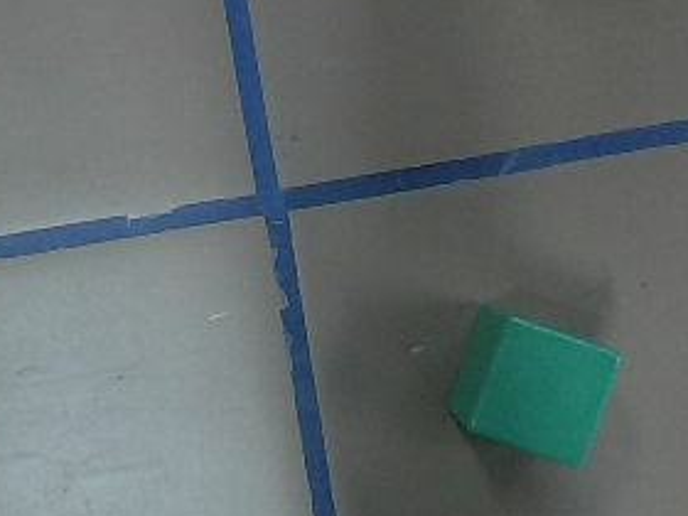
Operator: How much distance separates the camera from the surface at (539, 173)?
1. 50.0 centimetres
2. 27.9 centimetres
Robot: 1
Operator: How much distance separates the camera from the surface at (389, 6)?
1. 48.9 centimetres
2. 22.6 centimetres
Robot: 1
Operator: how far apart the surface at (500, 269) and the surface at (389, 6)
1. 8.1 centimetres
2. 12.2 centimetres
3. 3.5 centimetres
4. 5.3 centimetres
Robot: 2
Operator: Estimate the distance between the camera and the surface at (401, 468).
1. 35.9 centimetres
2. 50.2 centimetres
3. 25.6 centimetres
4. 70.4 centimetres
Robot: 2
Operator: How far from the camera would you say the surface at (89, 242) is?
1. 48.3 centimetres
2. 78.5 centimetres
Robot: 1
Operator: How far does the surface at (640, 330) lie from the point of view of this shot?
1. 180.0 centimetres
2. 50.8 centimetres
3. 95.7 centimetres
Robot: 2
Operator: Give me the range from the camera to the surface at (433, 355).
1. 35.3 centimetres
2. 50.0 centimetres
Robot: 2
Operator: Is the surface at (500, 269) in excess of 100 centimetres from the lens?
1. Yes
2. No
Robot: 2
